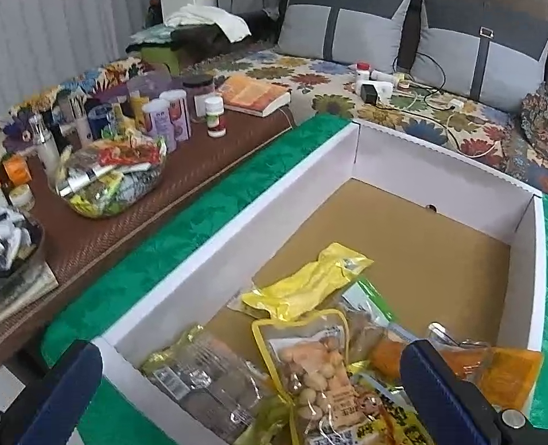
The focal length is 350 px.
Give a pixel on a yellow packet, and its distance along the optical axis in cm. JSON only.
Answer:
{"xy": [313, 281], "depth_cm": 40.2}

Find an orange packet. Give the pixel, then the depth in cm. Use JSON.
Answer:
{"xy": [501, 369], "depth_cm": 23.6}

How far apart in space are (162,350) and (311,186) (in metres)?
0.276

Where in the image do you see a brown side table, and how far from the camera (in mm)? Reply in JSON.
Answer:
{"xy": [233, 132], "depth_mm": 890}

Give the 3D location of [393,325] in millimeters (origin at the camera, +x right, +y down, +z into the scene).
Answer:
(133, 111, 362)

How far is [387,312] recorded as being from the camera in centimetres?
37.7

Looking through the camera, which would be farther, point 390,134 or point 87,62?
point 87,62

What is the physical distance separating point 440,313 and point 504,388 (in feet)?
0.525

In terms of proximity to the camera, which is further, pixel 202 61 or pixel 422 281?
pixel 202 61

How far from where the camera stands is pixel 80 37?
7.343 feet

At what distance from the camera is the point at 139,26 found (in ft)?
8.719

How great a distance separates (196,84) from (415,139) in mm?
611

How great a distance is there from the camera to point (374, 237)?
1.561 feet

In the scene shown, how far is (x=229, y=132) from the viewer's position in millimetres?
891

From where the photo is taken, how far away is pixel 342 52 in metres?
1.362

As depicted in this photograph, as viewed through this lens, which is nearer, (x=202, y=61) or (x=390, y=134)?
(x=390, y=134)

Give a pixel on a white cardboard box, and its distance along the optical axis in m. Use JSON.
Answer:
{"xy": [264, 227], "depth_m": 0.393}

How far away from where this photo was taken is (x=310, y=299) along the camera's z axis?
1.253 ft

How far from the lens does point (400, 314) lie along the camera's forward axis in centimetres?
38.1

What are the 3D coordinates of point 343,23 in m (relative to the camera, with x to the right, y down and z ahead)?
(0.307, -0.847, 1.323)

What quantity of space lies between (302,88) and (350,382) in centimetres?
105.9
